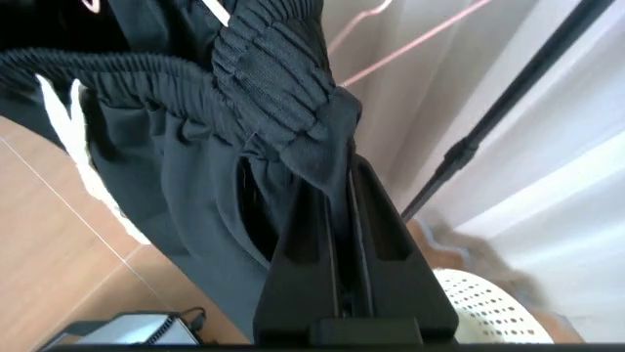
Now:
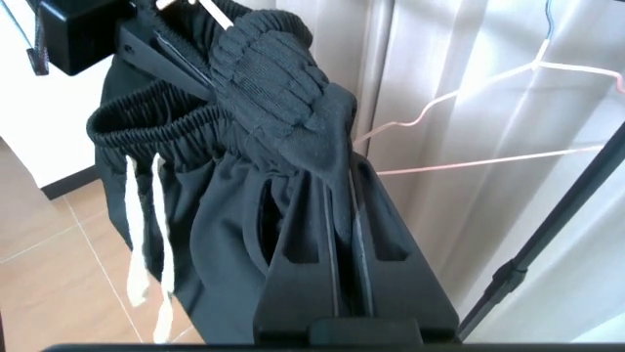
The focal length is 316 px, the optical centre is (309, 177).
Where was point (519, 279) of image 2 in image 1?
[469, 156]
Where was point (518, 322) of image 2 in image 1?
[464, 190]
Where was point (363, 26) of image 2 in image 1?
out of view
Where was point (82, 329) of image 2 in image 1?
[45, 243]
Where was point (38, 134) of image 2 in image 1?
out of view
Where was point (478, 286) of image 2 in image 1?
[431, 162]
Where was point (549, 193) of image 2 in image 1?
[509, 63]
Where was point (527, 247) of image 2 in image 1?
[481, 125]
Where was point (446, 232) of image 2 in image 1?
[403, 112]
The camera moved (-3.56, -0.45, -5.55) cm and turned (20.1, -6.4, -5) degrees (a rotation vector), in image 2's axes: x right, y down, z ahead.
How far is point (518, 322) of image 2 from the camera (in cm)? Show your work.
Same point in image 1: (464, 190)
Lens distortion: small
Corrected for the turn = (464, 190) rotated by (-20.1, 6.4, 5) degrees = (521, 331)
Shift in y = 331 − 322 = 9 px, too small to triangulate
Depth ≈ 93.8 cm
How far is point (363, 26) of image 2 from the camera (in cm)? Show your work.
Same point in image 1: out of view, so can't triangulate
Depth ≈ 78.3 cm
